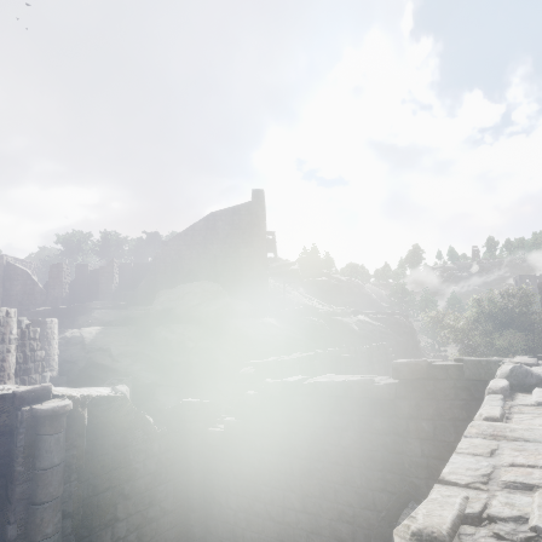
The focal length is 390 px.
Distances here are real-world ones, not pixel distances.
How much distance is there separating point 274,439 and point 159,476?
3.49 meters

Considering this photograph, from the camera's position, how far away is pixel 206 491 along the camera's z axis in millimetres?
11733

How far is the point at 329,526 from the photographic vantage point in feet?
30.2

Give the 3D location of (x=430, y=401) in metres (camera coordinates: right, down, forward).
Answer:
(3.48, 2.85, 8.17)

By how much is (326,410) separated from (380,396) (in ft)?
5.20

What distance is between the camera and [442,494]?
203cm

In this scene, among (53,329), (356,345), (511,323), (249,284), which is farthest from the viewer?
(249,284)

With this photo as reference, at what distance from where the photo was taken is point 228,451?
1143 cm

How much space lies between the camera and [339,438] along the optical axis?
9347 mm

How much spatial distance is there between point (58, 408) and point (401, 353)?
36.0 meters

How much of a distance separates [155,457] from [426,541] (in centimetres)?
1103

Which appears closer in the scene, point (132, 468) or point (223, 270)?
point (132, 468)

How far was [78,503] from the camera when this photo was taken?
8930mm

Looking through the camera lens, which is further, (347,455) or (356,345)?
(356,345)

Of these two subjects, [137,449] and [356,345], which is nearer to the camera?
[137,449]

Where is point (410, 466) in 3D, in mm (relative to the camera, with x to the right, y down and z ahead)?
(3100, 4338, 8285)

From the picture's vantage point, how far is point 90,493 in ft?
31.2

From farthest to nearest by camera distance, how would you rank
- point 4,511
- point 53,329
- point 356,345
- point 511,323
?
point 356,345 → point 511,323 → point 53,329 → point 4,511

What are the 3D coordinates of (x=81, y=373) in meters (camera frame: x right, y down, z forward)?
(-12.92, 7.11, 27.43)

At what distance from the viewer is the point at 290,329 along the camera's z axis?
32.3m

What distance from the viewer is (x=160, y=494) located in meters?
11.0

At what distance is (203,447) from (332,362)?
9.42m

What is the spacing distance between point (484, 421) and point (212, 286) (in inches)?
1207
